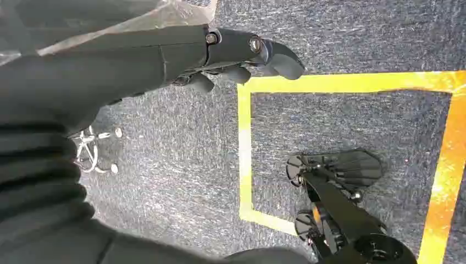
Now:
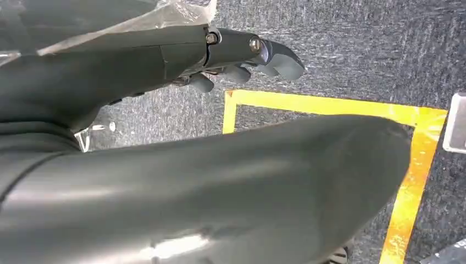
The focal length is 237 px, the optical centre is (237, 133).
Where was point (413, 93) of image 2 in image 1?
[448, 57]
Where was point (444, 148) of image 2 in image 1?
out of view
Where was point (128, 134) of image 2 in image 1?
[137, 138]
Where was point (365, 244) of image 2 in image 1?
[405, 220]
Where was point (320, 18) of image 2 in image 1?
out of view
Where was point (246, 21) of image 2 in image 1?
[251, 3]
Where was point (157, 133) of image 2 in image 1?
[167, 134]
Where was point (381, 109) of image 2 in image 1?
[411, 79]
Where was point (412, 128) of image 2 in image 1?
[450, 94]
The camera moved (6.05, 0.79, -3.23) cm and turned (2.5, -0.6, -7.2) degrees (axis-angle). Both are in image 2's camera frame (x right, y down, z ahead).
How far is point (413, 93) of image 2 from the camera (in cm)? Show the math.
Match in image 1: (448, 57)
Lens distortion: small
Corrected for the turn = (448, 57) rotated by (-2.5, 0.6, 7.2) degrees = (457, 95)
Disparity in x = 457 - 413 = 44 px
Pixels from centre = 457 - 237 = 220 px
Depth = (focal length * move right - pixels from centre * move ahead) / disparity = (237 * 6.05 - 220 * (-3.23)) / 44 = (1433.85 - (-710.6)) / 44 = 2144.45 / 44 = 48.7 cm
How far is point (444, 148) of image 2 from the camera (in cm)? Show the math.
Match in image 1: out of view, so can't triangulate
Depth ≈ 45.8 cm
